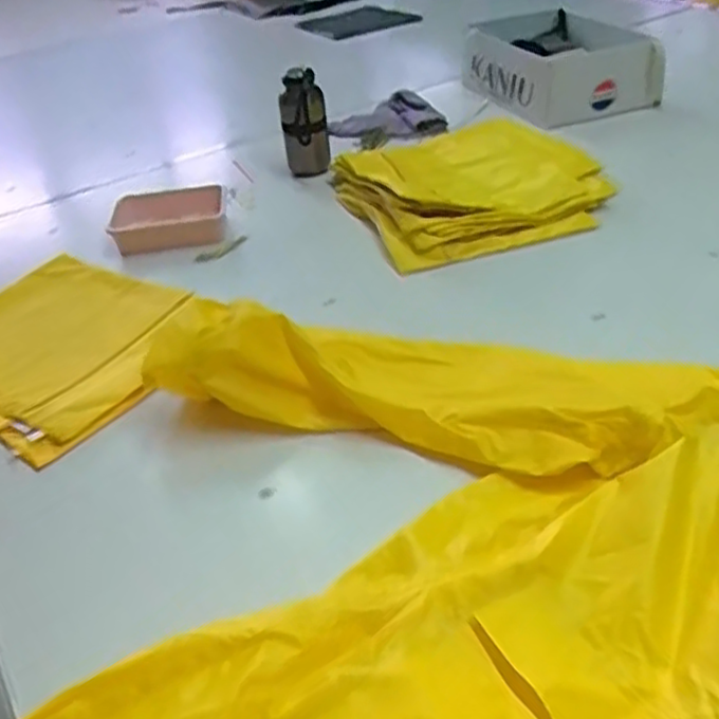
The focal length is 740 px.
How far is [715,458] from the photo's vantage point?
0.630 m

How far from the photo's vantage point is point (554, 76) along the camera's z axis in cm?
136.8

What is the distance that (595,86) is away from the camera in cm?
137.4

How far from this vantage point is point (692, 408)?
65.9 centimetres

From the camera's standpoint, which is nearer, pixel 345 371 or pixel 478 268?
pixel 345 371

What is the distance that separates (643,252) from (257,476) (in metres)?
0.656

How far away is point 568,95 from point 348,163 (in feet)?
1.569

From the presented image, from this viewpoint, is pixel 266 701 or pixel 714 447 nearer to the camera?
pixel 266 701

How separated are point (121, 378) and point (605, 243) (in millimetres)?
684

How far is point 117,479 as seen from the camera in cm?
73.4

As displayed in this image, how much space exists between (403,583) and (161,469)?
0.973 ft

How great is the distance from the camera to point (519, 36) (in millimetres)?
1582

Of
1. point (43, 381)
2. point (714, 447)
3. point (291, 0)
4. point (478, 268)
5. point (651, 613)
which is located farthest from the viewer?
point (291, 0)

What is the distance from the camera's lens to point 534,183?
1.149m

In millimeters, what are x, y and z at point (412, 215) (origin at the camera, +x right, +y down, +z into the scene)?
(75, -203, 1043)

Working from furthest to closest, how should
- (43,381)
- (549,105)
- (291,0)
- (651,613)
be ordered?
(291,0) > (549,105) > (43,381) > (651,613)

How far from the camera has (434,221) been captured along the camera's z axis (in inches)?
40.56

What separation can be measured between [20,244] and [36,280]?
193mm

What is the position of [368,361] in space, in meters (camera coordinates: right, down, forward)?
(0.010, 0.002, 0.786)

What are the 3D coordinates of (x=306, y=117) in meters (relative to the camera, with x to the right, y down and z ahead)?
(-0.089, -0.402, 1.235)

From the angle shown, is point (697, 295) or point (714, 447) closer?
point (714, 447)

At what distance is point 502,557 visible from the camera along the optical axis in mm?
582

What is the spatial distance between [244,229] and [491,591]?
74.4 centimetres
